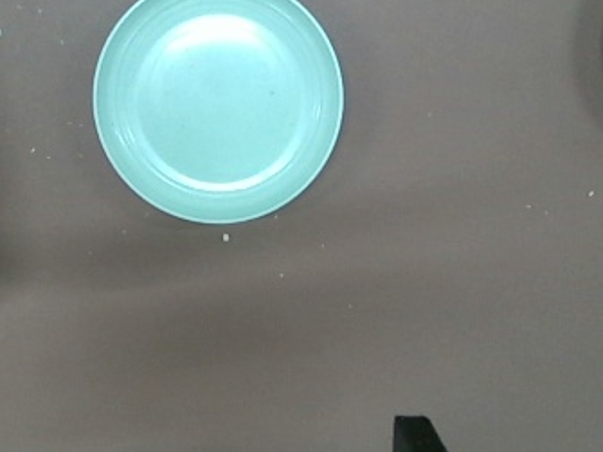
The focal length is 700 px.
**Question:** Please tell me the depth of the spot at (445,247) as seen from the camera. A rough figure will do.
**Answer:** 62 centimetres

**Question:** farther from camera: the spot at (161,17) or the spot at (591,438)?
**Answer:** the spot at (591,438)

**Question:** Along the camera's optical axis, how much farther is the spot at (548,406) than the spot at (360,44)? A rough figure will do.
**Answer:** 9 centimetres

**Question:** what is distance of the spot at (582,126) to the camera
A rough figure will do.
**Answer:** 60 centimetres

